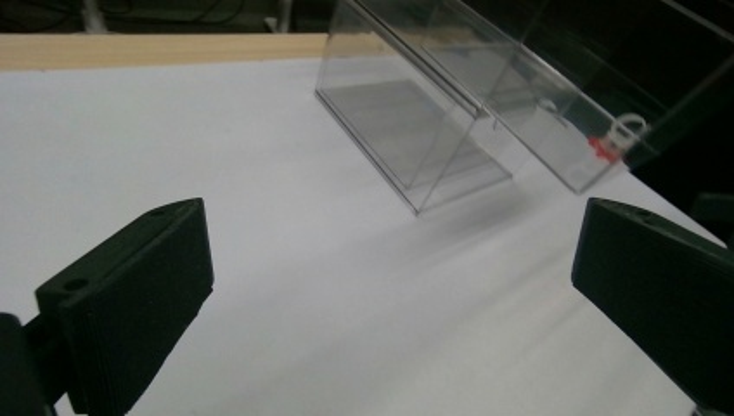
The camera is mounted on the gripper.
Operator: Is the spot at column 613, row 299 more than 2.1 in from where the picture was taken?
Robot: yes
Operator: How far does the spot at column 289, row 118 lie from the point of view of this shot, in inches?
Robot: around 14.8 in
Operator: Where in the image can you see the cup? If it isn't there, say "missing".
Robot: missing
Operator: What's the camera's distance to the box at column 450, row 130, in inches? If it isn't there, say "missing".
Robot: around 11.3 in
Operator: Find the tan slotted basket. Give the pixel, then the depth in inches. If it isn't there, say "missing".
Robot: missing
